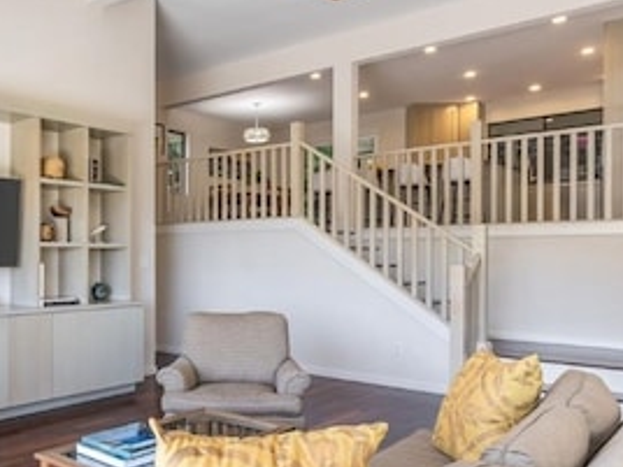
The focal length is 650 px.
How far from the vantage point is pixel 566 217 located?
25.1ft

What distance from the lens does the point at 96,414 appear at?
15.2 ft

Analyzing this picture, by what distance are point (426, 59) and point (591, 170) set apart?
283 cm

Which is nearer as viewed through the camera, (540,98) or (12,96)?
(12,96)

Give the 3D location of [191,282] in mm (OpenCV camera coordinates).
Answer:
(-1429, 571, 7519)

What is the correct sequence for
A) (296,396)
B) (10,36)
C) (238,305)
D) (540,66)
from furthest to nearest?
(540,66) > (238,305) > (10,36) > (296,396)

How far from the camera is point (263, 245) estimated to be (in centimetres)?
700

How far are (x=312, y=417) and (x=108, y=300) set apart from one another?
1.95 meters

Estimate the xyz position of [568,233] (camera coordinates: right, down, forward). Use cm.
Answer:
(217, 2, 646)

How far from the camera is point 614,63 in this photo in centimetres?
741

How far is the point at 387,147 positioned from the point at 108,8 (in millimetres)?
6645

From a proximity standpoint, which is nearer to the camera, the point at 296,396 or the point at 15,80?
the point at 296,396

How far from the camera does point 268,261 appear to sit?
6.95m

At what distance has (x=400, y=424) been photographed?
4.92 metres

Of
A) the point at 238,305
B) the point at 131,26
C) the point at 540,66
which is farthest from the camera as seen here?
the point at 540,66

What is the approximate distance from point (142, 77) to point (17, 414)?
3.34 m

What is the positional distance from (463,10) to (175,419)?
5.15 meters

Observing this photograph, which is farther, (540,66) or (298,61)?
(540,66)

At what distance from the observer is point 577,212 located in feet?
24.2

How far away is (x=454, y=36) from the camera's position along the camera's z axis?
6.71 m

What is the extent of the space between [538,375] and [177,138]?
9032 mm

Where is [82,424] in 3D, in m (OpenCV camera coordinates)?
(-1.63, 1.36, 4.36)

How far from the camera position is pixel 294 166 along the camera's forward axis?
6.91 metres
